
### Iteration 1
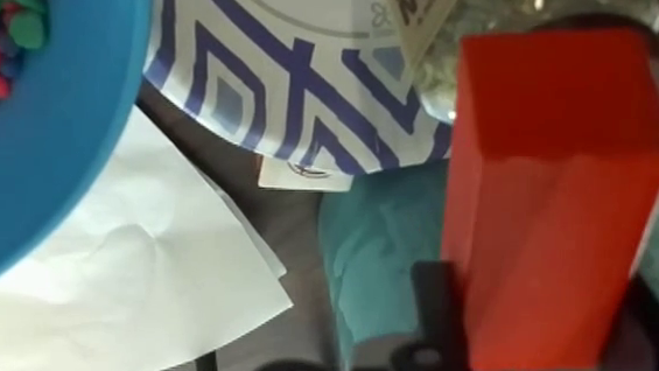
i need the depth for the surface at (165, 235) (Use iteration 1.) around 12 inches
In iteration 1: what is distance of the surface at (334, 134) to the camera around 10 inches

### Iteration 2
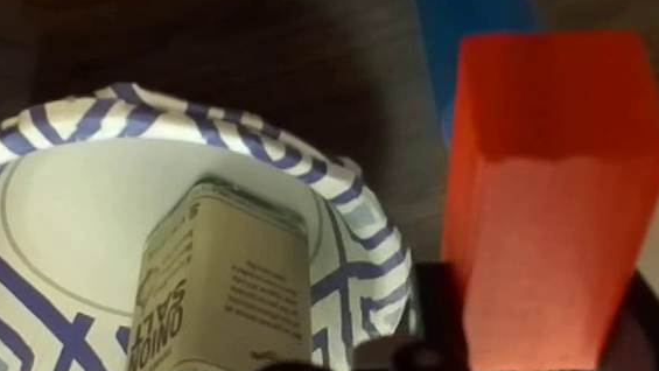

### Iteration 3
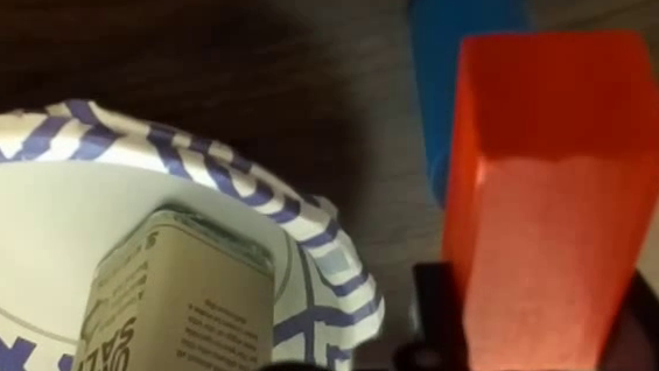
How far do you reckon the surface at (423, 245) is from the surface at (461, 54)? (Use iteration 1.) around 5 inches
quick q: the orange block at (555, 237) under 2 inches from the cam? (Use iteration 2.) nope
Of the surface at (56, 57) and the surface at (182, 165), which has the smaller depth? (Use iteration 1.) the surface at (56, 57)
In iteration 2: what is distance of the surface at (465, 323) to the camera around 6 inches
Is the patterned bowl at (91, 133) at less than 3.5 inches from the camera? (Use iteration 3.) nope
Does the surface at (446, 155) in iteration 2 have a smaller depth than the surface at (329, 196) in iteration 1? yep
